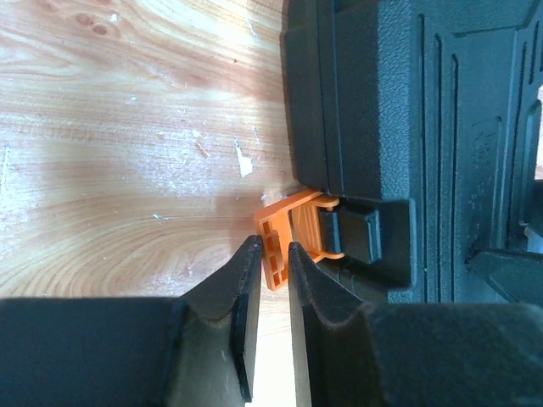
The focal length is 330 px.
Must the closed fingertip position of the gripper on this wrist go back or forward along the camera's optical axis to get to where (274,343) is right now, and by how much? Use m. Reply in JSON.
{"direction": "forward", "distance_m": 0.048}

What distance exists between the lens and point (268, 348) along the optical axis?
0.642 feet

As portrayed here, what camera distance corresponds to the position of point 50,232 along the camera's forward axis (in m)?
0.12

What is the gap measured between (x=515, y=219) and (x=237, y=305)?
0.19 metres

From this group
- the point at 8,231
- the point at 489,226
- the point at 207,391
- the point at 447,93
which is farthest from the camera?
the point at 489,226

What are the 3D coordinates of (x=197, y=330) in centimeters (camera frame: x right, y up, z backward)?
(-1.0, -1.6, -4.3)

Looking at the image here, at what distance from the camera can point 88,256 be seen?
13.1 centimetres

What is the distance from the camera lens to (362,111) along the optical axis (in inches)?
4.94

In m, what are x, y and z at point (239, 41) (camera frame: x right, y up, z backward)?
(-0.017, 0.074, -0.148)

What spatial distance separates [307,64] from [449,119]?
0.07m

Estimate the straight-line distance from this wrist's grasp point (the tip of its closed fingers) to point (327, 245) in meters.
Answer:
0.03

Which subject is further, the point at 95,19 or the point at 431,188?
the point at 431,188

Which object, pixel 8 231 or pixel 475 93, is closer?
pixel 8 231

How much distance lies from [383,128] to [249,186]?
71 millimetres

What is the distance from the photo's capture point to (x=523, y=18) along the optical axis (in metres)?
0.16

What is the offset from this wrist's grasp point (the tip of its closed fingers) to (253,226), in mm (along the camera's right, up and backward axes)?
(-11, 8, -23)

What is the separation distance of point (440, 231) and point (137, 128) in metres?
0.14

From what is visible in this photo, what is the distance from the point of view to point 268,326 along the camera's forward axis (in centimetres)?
19.2

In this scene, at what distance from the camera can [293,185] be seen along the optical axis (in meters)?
0.18

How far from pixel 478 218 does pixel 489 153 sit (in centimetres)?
3.4

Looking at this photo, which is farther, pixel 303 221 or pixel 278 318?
pixel 278 318

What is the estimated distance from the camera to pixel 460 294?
173mm

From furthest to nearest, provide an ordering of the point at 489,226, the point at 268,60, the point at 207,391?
the point at 489,226
the point at 268,60
the point at 207,391

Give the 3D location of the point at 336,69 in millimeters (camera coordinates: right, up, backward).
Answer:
(24, 54, -130)

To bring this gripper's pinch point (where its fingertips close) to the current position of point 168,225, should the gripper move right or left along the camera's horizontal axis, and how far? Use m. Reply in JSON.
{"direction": "left", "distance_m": 0.047}

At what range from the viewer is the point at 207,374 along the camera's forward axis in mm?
52
